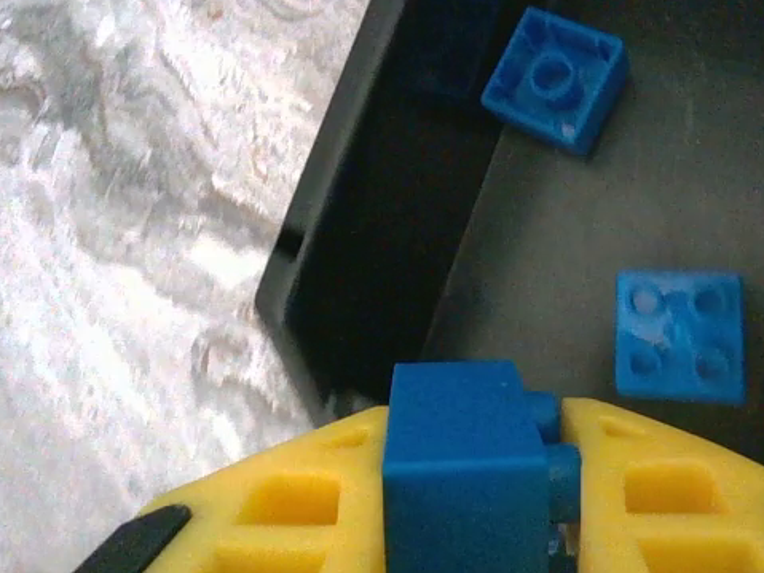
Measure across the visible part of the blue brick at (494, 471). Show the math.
Actual span ≈ 2.2 cm
Edges: (383, 471), (578, 471)
Span in pixels = 578 - 383 = 195 px
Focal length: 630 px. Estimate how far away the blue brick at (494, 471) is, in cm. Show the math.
Depth = focal length · actual span / span in pixels = 630 · 2.2 / 195 = 7.1 cm
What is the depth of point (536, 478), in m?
0.07
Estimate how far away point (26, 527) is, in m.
0.26
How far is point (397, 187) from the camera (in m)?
0.16
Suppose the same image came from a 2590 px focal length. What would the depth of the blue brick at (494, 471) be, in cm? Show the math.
Depth = focal length · actual span / span in pixels = 2590 · 2.2 / 195 = 29.2 cm
